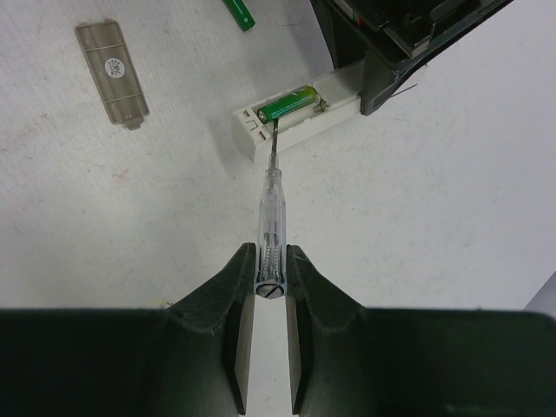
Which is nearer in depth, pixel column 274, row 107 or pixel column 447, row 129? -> Pixel column 274, row 107
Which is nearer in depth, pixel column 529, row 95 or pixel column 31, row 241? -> Pixel column 31, row 241
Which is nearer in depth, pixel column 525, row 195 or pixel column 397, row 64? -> Pixel column 397, row 64
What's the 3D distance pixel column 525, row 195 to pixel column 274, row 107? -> ~47.8 centimetres
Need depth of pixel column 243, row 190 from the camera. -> ~26.4 centimetres
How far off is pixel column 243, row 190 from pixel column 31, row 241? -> ~14.0 centimetres
